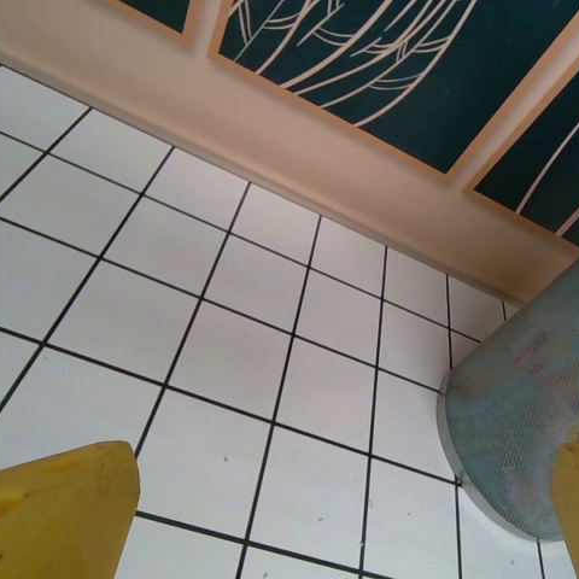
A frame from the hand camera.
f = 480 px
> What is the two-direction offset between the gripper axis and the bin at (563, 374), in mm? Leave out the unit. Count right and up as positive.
[+173, -150]
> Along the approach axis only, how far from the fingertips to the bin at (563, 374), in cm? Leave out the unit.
23.5
